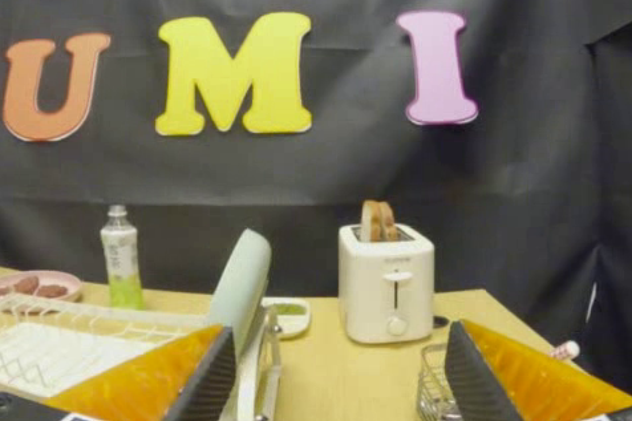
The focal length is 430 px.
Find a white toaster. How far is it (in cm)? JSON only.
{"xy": [381, 267], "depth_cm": 54.5}
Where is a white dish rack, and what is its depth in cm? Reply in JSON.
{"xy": [27, 343], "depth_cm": 39.5}
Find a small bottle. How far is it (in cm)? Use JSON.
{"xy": [116, 234], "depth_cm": 58.7}
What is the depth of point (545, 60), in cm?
95.3
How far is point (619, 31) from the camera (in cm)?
81.4
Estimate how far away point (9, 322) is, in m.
0.44
